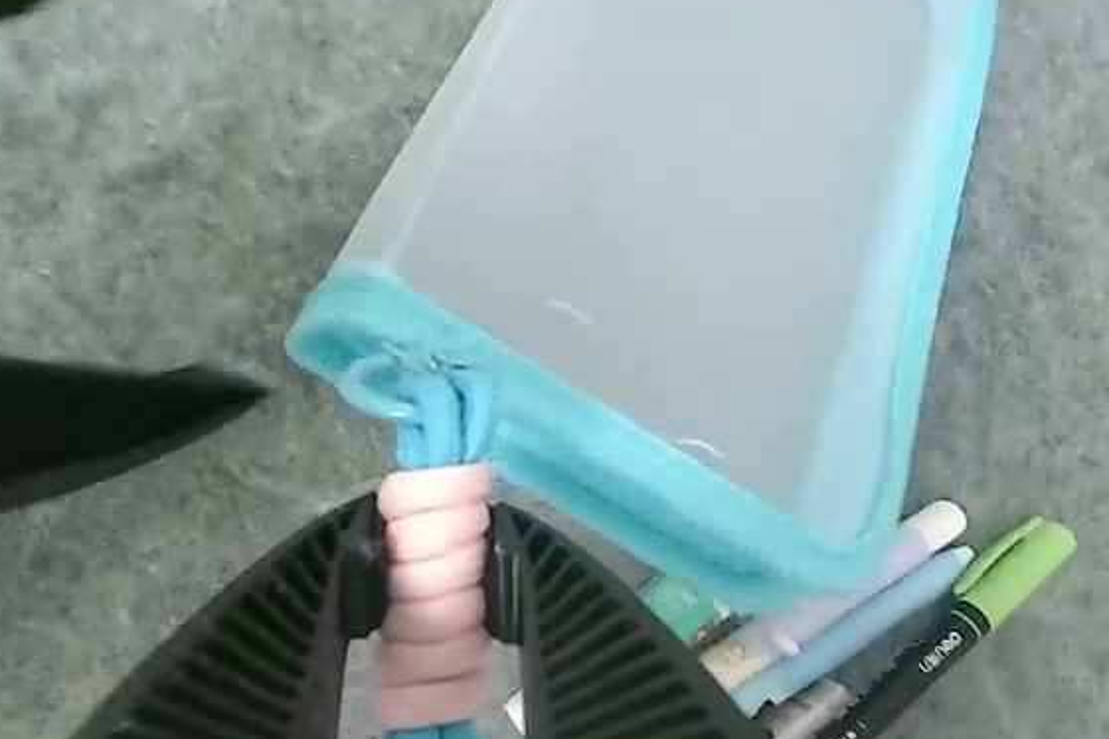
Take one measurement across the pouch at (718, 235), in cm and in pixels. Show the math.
Real span: about 16.9 cm
Opposite edges: (389, 169), (941, 280)
Span in pixels = sqrt((941 - 389)^2 + (280 - 169)^2) = 563 px
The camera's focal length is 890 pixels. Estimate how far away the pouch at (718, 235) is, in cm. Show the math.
Distance = focal length * real span / span in pixels = 890 * 16.9 / 563 = 26.7 cm
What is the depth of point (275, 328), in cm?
25.1
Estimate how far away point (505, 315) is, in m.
0.248
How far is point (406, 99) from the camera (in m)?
0.262
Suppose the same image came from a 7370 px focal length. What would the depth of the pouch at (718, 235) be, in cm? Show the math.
Distance = focal length * real span / span in pixels = 7370 * 16.9 / 563 = 221.2 cm
